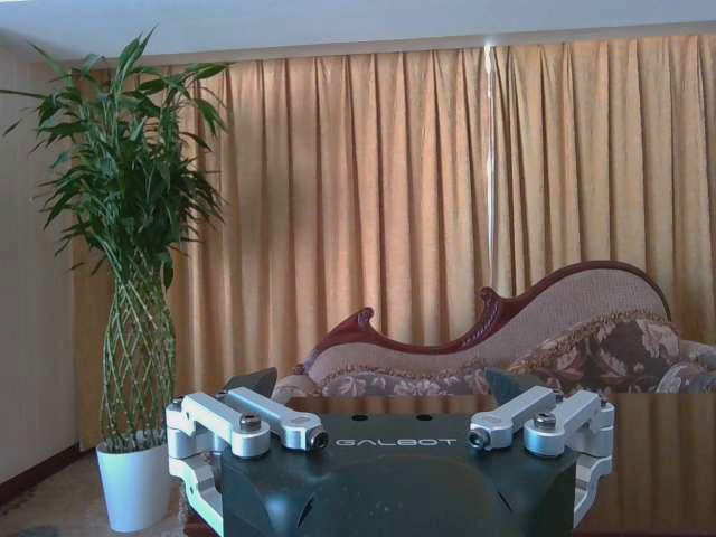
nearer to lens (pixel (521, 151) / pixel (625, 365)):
Pixel (625, 365).
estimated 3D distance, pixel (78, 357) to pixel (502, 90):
298 cm.
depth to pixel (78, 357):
263 cm.
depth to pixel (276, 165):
261 cm.
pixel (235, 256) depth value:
262 cm.
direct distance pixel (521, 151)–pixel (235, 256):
179 cm.
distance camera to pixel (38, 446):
236 cm.
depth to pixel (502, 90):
255 cm.
